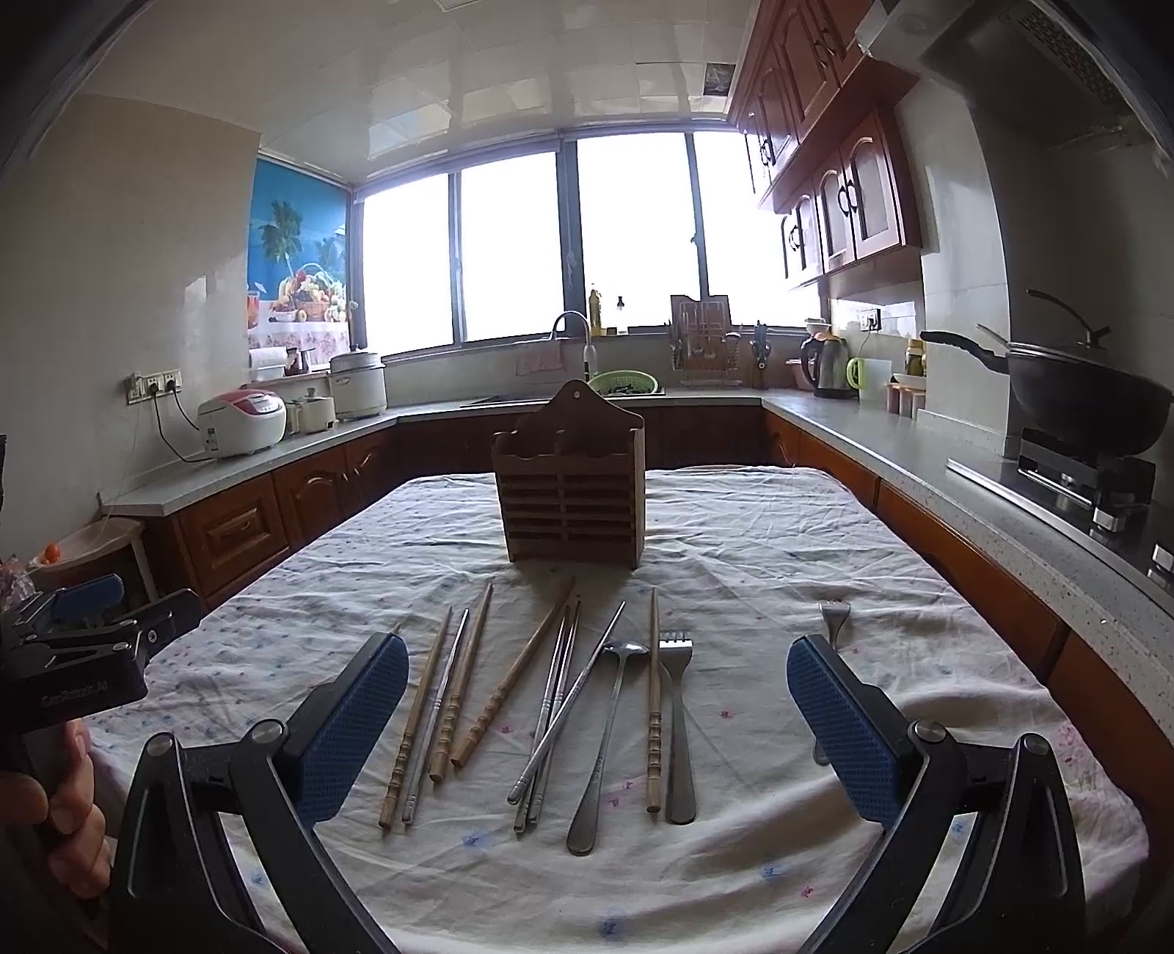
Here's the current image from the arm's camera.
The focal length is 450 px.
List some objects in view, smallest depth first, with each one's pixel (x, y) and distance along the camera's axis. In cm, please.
1. silver spoon: [582, 833]; 17.7 cm
2. wooden chopstick: [654, 799]; 19.1 cm
3. wooden chopstick: [437, 769]; 21.1 cm
4. silver fork: [675, 651]; 29.8 cm
5. wooden chopstick: [515, 672]; 29.9 cm
6. silver spoon: [834, 613]; 31.7 cm
7. wooden utensil holder: [570, 477]; 44.2 cm
8. white rice cooker: [243, 420]; 108.5 cm
9. electric kettle: [824, 360]; 147.1 cm
10. white rice cooker: [356, 379]; 172.5 cm
11. green plastic basket: [620, 382]; 187.9 cm

